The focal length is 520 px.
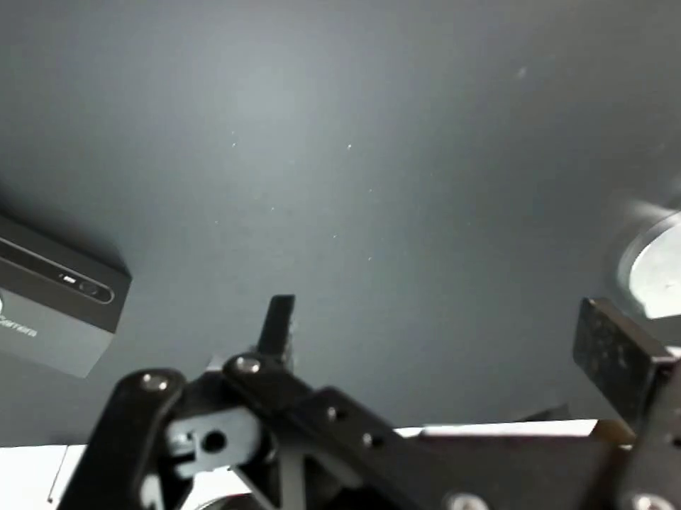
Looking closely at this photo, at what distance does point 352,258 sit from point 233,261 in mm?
146

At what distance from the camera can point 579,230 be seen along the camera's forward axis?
669 millimetres

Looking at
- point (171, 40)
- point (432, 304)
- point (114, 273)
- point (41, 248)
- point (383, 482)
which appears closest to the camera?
point (383, 482)

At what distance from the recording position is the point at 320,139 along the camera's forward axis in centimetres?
55.1

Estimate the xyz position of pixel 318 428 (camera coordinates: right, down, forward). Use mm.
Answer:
(-4, 29, 87)

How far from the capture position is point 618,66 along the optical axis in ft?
1.80

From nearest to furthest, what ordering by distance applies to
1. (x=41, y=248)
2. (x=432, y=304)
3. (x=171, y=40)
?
(x=171, y=40), (x=41, y=248), (x=432, y=304)

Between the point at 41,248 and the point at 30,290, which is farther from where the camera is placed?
the point at 41,248

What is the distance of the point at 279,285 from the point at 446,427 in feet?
1.39

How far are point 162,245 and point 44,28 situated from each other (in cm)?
24.2

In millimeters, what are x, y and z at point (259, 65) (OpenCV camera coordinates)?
(-78, -182, 500)

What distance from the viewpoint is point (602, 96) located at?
1.856 ft

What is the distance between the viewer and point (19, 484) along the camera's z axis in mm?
745

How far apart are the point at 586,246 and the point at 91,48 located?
2.022 feet

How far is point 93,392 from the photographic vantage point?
0.73m

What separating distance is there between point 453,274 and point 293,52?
1.137 ft

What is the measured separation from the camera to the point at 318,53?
501 millimetres

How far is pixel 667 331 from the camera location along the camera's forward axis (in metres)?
0.81

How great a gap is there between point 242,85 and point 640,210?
1.687 feet

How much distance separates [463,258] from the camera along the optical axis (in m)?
0.67

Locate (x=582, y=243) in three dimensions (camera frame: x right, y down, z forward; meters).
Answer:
(0.318, -0.015, 0.683)

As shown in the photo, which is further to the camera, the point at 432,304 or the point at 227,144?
the point at 432,304

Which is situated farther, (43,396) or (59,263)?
(43,396)
